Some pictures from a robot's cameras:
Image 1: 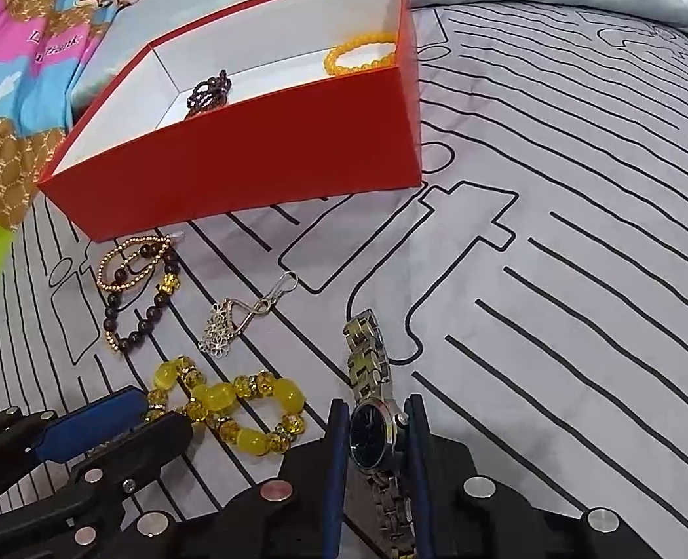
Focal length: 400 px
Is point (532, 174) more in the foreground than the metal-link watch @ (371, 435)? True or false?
False.
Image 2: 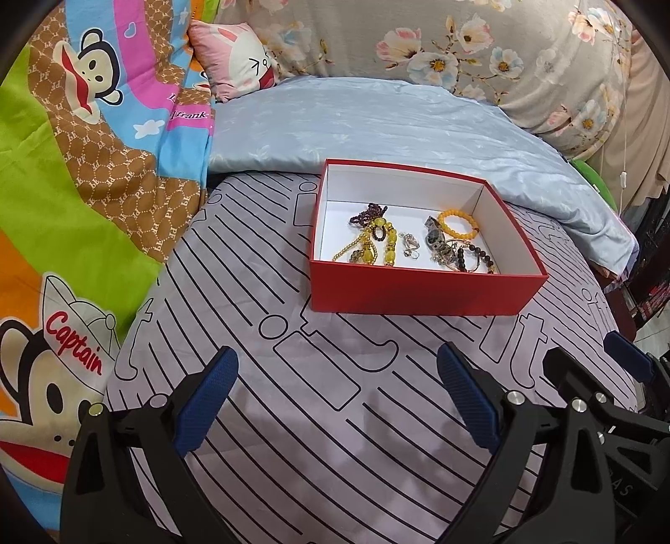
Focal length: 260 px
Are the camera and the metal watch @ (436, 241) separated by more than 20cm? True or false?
True.
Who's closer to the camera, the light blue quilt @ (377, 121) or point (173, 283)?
Point (173, 283).
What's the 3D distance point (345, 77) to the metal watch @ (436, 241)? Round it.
96cm.
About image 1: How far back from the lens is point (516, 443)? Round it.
12cm.
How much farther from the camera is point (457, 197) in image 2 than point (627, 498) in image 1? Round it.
23cm.
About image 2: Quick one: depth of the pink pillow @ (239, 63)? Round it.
60cm.
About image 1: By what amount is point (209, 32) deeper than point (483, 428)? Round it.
16cm.
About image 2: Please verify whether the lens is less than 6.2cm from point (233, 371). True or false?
False.
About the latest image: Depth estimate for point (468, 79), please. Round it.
78cm.
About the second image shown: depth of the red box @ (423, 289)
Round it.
20cm.
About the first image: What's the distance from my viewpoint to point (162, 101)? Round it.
32cm.
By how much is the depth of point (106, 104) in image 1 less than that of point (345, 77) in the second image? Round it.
60cm.
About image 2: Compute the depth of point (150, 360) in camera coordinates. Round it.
18cm.
